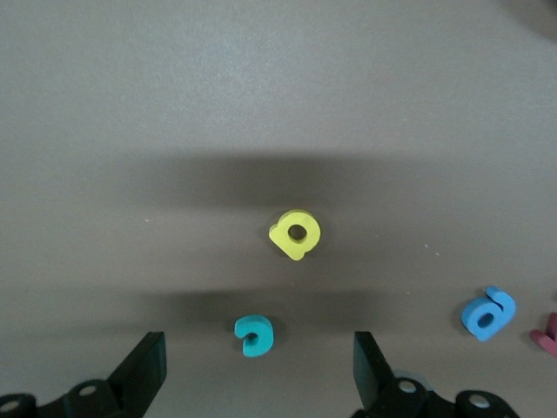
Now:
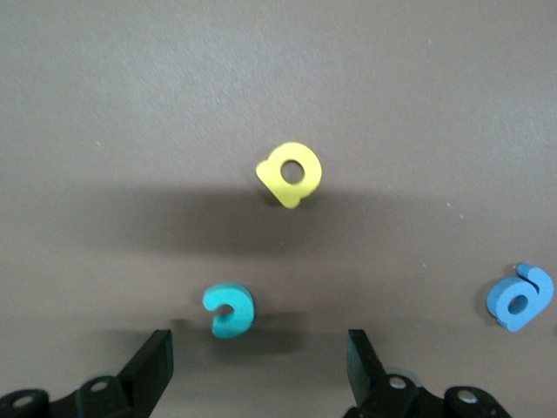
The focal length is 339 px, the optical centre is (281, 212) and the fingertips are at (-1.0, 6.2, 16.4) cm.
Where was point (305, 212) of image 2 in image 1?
[309, 261]
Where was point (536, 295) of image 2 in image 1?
[501, 313]
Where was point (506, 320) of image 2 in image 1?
[476, 332]
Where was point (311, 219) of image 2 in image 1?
[315, 266]
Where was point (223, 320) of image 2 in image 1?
[250, 344]
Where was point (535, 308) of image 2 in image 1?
[500, 323]
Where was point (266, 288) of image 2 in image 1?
[282, 317]
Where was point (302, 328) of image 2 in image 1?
[312, 346]
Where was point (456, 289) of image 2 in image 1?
[435, 309]
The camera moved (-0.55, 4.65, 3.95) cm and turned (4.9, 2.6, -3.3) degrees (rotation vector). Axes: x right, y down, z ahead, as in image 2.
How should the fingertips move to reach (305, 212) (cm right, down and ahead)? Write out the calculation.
In image 1: (309, 261)
Lens distortion: small
With the camera's turn undone = (309, 261) rotated by (-4.9, -2.6, 3.3) degrees = (290, 292)
Shift in y = 292 - 212 = 80 px
Pixels from centre = 292 - 212 = 80 px
Depth = (focal length * move down - pixels from centre * move ahead) / shift = (339 * 4.65 - 80 * 3.95) / 80 = (1576.35 - 316) / 80 = 1260.35 / 80 = 15.8 cm
Right of the camera = (x - centre x) * depth / focal length = (305 - 281) * 15.8 / 339 = 1.1 cm
Down from the camera = (y - centre y) * depth / focal length = (212 - 212) * 15.8 / 339 = 0.0 cm
Offset = (right, down, depth) - fingertips = (1.1, 0.0, 15.8) - (-1.0, 6.2, 16.4) = (2.1, -6.2, -0.6) cm
If I closed now, would that point be between the fingertips? no
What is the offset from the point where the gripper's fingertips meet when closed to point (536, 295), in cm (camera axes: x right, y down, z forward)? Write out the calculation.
In image 1: (501, 313)
Lens distortion: small
With the camera's turn undone = (501, 313) rotated by (-4.9, -2.6, 3.3) degrees = (479, 354)
Shift in y = 354 - 295 = 59 px
Pixels from centre = 354 - 212 = 142 px
Depth = (focal length * move down - pixels from centre * move ahead) / shift = (339 * 4.65 - 142 * 3.95) / 59 = (1576.35 - 560.9) / 59 = 1015.45 / 59 = 17.2 cm
Right of the camera ≈ 13.1 cm
Down from the camera ≈ 4.3 cm
Offset = (right, down, depth) - fingertips = (13.1, 4.3, 17.2) - (-1.0, 6.2, 16.4) = (14.1, -1.9, 0.8) cm
If I closed now, would that point be between the fingertips? no
